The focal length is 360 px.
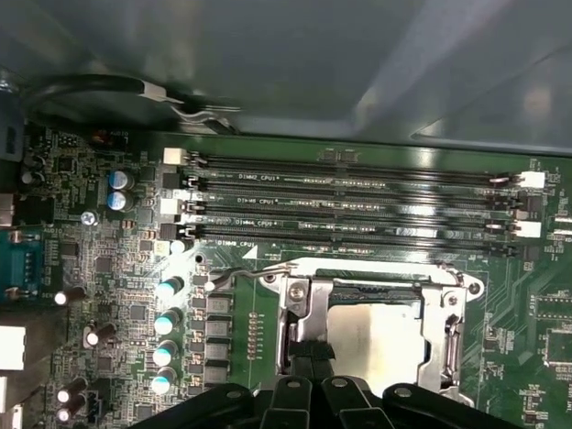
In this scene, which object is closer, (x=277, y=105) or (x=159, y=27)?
(x=159, y=27)

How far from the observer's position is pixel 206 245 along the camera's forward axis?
0.543 feet

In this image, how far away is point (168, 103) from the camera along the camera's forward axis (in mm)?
129

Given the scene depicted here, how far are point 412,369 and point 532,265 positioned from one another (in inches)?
2.96

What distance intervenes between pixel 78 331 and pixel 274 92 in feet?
0.455

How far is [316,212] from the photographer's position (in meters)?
0.164

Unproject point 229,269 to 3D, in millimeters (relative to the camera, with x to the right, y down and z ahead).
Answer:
(-25, 25, 165)

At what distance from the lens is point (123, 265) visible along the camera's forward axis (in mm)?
165

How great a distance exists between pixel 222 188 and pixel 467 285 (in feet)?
0.397

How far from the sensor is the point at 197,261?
0.165m

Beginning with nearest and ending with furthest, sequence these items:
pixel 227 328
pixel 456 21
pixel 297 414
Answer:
pixel 456 21
pixel 297 414
pixel 227 328

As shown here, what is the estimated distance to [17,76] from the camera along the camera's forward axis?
0.108 metres

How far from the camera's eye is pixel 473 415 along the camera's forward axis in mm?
95

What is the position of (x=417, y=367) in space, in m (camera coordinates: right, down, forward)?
(0.059, 0.069, 0.161)

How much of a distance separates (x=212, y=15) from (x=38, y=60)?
0.186 ft

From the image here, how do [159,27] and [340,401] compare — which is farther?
[340,401]

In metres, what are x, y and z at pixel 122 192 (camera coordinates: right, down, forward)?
(-0.071, -0.009, 0.157)

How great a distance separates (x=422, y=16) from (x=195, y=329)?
0.487 feet

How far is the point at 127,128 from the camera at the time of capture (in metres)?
0.163

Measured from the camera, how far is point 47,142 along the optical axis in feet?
0.537

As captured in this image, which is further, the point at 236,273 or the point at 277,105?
the point at 236,273

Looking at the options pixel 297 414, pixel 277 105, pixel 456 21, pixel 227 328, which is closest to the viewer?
pixel 456 21

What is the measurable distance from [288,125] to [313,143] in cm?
1.5
